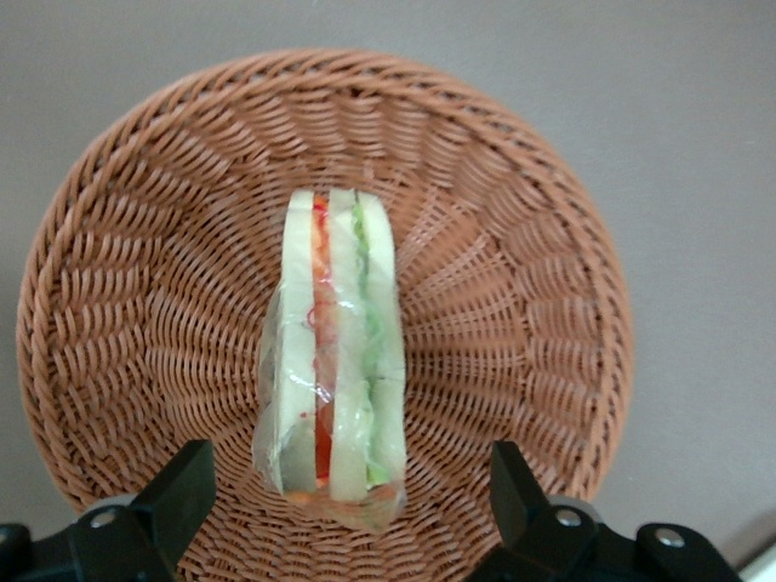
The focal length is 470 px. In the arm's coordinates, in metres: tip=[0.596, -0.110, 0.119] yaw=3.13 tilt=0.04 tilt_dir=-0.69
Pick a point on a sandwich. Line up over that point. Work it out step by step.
Sandwich: at (330, 353)
Spot straight below the gripper: (356, 447)
Error right in the picture ≈ -0.010 m
Error up in the picture ≈ 0.030 m
Picture right, in the arm's axes = (cos(yaw), sin(yaw)) = (cos(3.13), sin(3.13)) = (-1.000, 0.012)
Picture up, in the arm's axes = (-sin(yaw), cos(yaw)) = (-0.012, -1.000)
Move = error right · picture right + error up · picture up = -0.010 · (-1.000, 0.012) + 0.030 · (-0.012, -1.000) = (0.010, -0.030) m
Target = tip + move = (0.596, -0.110) + (0.010, -0.030) = (0.606, -0.140) m
Length of the move = √(0.010² + (-0.030)²) = 0.032 m
Lined up to begin with (within 0.02 m)? 0.032 ≥ 0.02, so no
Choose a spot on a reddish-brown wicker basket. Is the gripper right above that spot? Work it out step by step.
Reddish-brown wicker basket: at (523, 291)
Spot straight below the gripper: (356, 447)
Error right in the picture ≈ 0.082 m
Error up in the picture ≈ 0.041 m
Picture right, in the arm's axes = (cos(yaw), sin(yaw)) = (cos(3.13), sin(3.13)) = (-1.000, 0.012)
Picture up, in the arm's axes = (-sin(yaw), cos(yaw)) = (-0.012, -1.000)
Move = error right · picture right + error up · picture up = 0.082 · (-1.000, 0.012) + 0.041 · (-0.012, -1.000) = (-0.082, -0.040) m
Target = tip + move = (0.596, -0.110) + (-0.082, -0.040) = (0.514, -0.150) m
Length of the move = √((-0.082)² + (-0.040)²) = 0.091 m
Lined up (within 0.02 m)? 0.091 ≥ 0.02, so no
